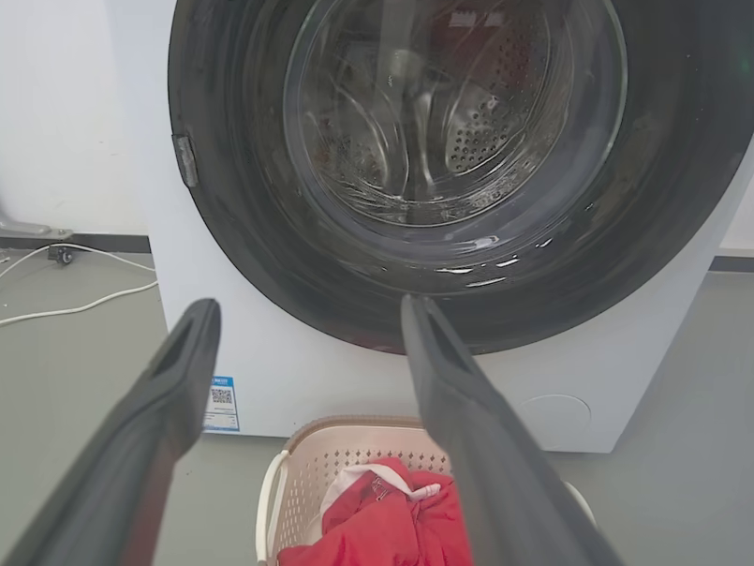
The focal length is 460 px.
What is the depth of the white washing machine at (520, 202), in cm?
46.2
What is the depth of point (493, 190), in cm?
50.6
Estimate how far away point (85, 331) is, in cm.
92.6
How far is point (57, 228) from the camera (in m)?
1.171
